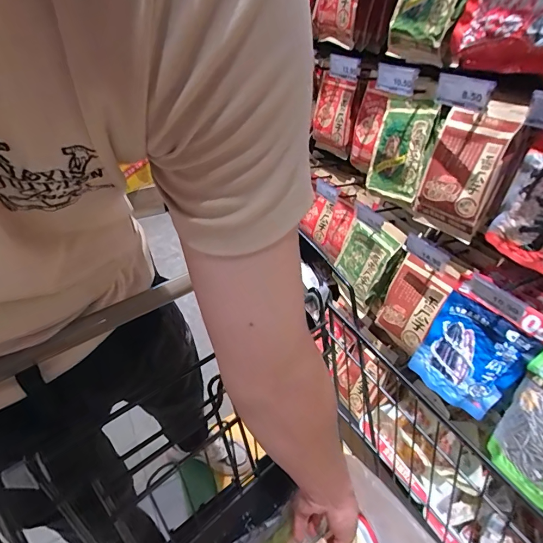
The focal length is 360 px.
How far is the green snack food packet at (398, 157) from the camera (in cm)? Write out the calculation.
Edge pixels: (419, 99), (388, 197)
Physical size ≈ 22.9 cm
Size in pixels = √((419 - 388)² + (197 - 99)²) = 103 px
Depth = focal length × physical size / size in pixels = 360 × 22.9 / 103 = 80.0 cm
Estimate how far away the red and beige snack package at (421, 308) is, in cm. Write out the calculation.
Edge pixels: (451, 261), (396, 344)
Physical size ≈ 22.8 cm
Size in pixels = √((451 - 396)² + (344 - 261)²) = 100 px
Depth = focal length × physical size / size in pixels = 360 × 22.8 / 100 = 82.1 cm
